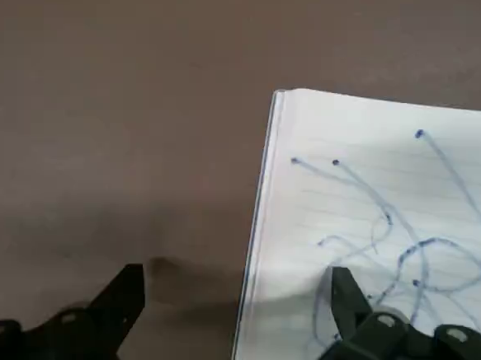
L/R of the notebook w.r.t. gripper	right
